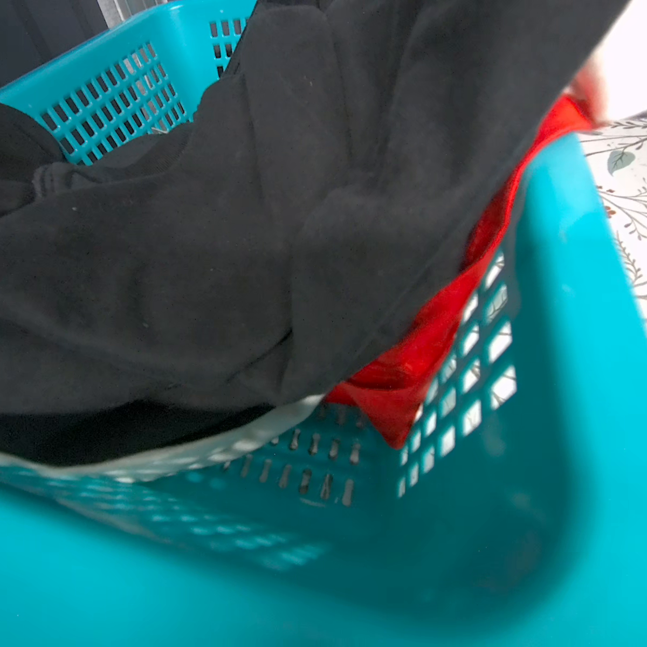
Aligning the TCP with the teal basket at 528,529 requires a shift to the right.
